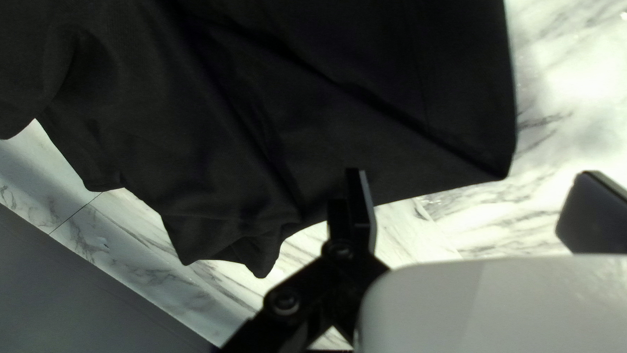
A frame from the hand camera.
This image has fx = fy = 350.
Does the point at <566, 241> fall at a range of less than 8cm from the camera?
no

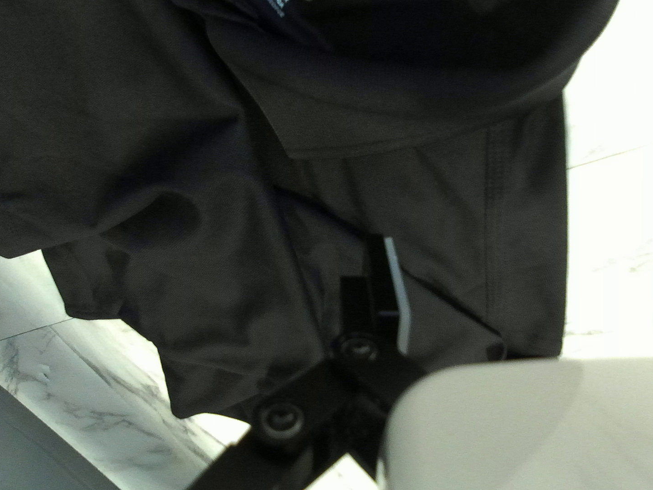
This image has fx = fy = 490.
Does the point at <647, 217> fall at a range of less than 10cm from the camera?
no

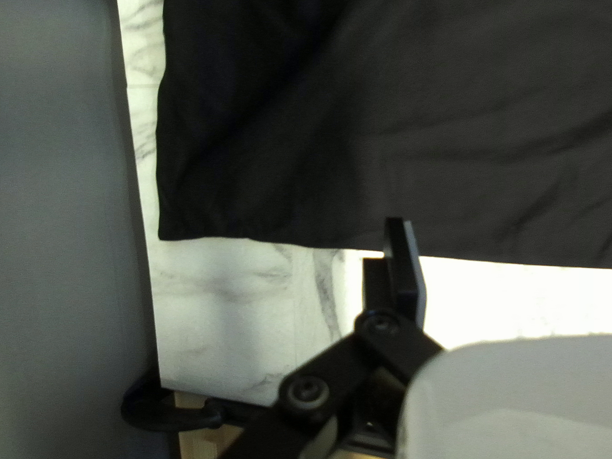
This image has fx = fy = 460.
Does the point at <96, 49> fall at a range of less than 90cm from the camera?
yes

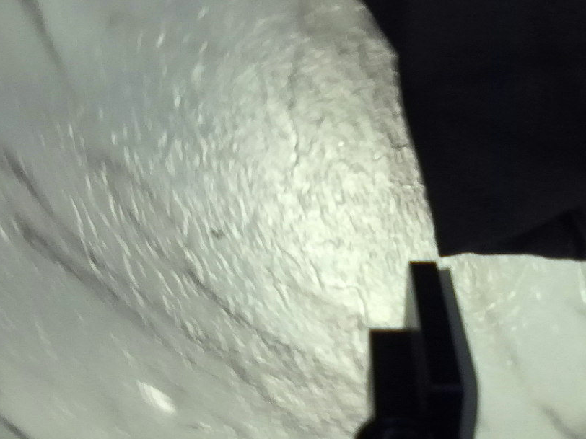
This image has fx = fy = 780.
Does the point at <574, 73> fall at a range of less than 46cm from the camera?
yes

